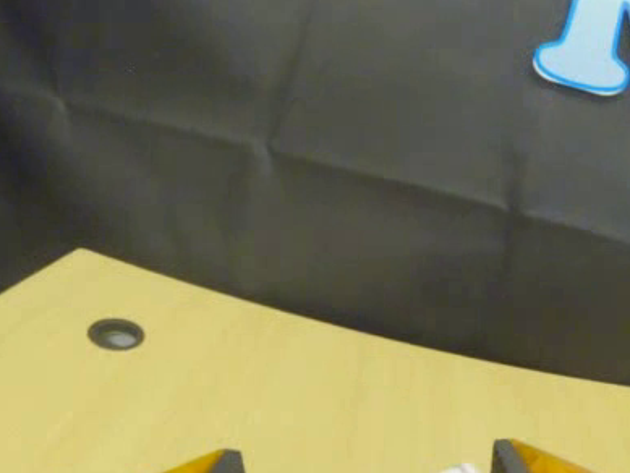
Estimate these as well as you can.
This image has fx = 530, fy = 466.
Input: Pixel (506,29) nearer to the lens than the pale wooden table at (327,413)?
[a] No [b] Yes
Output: [a] No
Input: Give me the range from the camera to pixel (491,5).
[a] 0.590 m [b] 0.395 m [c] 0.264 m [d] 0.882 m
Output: [a] 0.590 m
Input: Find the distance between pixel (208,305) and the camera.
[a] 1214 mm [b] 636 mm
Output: [b] 636 mm
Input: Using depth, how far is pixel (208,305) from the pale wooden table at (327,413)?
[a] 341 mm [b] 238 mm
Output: [b] 238 mm
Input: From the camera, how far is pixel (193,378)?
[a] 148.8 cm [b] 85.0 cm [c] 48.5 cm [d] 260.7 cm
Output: [c] 48.5 cm
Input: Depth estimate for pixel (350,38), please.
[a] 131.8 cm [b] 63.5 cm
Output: [b] 63.5 cm
